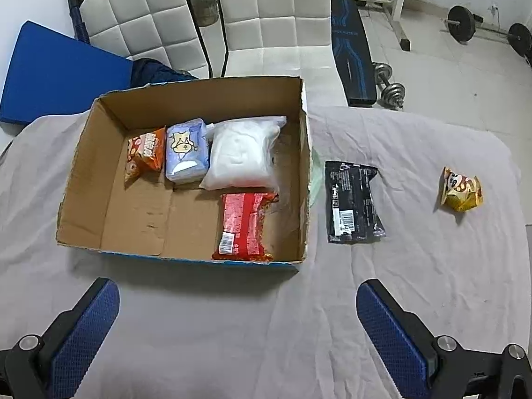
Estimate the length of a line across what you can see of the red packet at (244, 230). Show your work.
Physical size ~ 9.5 cm
Edge pixels: (242, 260), (247, 192)
Size in pixels = sqrt((247 - 242)**2 + (260 - 192)**2) = 68 px
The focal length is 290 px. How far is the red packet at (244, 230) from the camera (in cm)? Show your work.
Distance from the camera = focal length * physical size / size in pixels = 290 * 9.5 / 68 = 40.5 cm
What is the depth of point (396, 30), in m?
1.522
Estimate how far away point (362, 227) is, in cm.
39.5
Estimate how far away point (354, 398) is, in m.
0.308
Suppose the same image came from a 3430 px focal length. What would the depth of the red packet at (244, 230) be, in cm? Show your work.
Distance from the camera = focal length * physical size / size in pixels = 3430 * 9.5 / 68 = 479.2 cm
